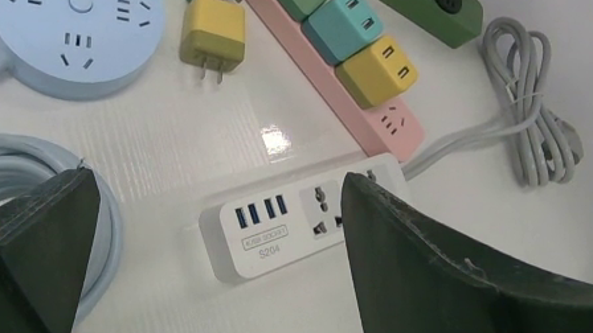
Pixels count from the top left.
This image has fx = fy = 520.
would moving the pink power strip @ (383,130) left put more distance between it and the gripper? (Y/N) N
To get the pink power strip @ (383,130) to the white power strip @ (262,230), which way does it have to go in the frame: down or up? down
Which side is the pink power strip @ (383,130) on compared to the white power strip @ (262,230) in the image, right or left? right
